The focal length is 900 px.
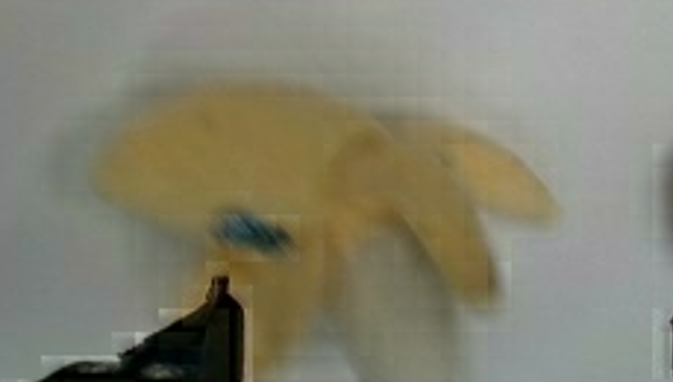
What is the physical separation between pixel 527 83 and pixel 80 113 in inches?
4.94

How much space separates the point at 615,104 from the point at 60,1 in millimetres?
157

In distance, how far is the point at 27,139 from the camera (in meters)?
0.255

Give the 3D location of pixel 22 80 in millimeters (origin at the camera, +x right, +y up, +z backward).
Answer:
(-90, 32, -254)

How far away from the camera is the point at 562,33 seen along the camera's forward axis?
250 millimetres

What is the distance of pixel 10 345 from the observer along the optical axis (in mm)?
256

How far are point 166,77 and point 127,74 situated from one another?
0.011 metres

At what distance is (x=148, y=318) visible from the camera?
25.5 cm

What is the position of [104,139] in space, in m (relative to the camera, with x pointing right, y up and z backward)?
(-0.067, 0.015, -0.256)

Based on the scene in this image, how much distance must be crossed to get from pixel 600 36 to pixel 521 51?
0.021m

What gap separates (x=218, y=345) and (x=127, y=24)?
0.477ft

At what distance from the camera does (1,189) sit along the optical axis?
0.835ft

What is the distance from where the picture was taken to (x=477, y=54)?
0.819ft

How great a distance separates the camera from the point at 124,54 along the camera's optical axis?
0.255 metres

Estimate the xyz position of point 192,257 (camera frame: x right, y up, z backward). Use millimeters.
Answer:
(-41, -19, -255)

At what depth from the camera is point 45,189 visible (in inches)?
10.05

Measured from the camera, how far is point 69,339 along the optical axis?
0.840 ft

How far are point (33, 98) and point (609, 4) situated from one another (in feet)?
0.533
